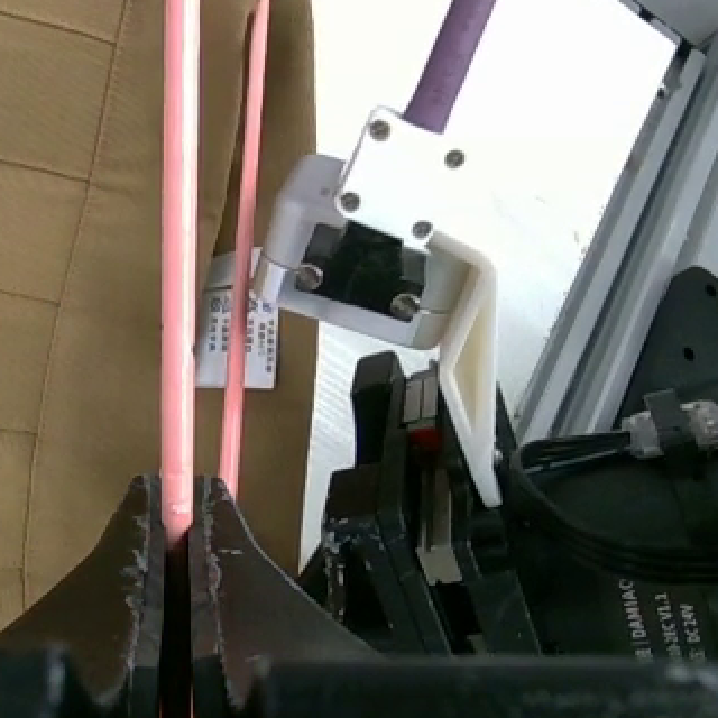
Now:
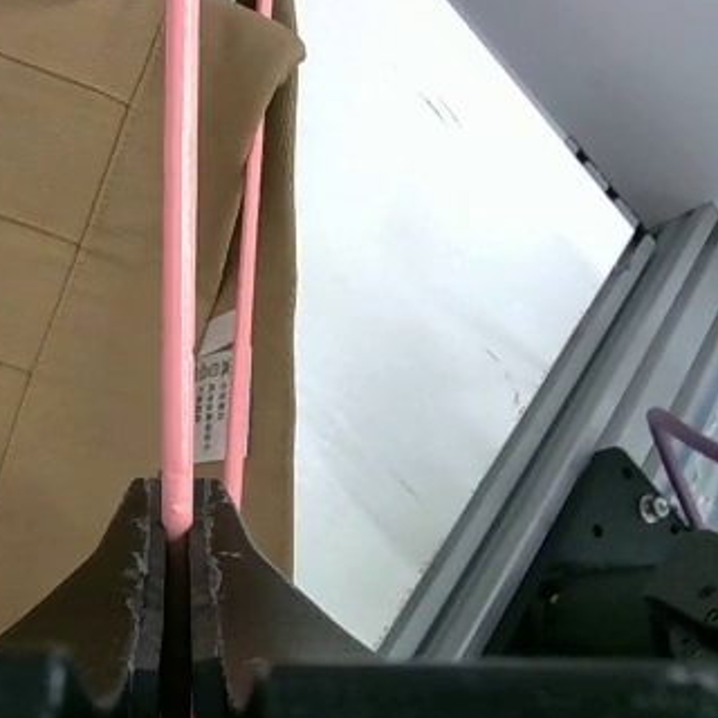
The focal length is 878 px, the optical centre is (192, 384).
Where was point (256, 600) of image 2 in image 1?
on the gripper
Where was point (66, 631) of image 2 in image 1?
on the gripper
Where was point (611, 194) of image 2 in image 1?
[645, 15]
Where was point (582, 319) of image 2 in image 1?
[635, 147]
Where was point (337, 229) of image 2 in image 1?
[353, 106]
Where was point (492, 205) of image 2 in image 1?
[513, 50]
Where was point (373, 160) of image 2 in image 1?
[378, 31]
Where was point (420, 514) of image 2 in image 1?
[495, 369]
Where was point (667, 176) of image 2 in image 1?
out of view
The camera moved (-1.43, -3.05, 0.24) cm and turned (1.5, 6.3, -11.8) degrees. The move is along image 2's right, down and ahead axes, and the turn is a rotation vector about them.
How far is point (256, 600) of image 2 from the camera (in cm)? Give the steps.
Same point in image 1: it moves with the camera, so can't triangulate
Depth by eye ≈ 9.2 cm
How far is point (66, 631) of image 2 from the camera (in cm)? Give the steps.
Same point in image 1: it moves with the camera, so can't triangulate
Depth by eye ≈ 8.3 cm
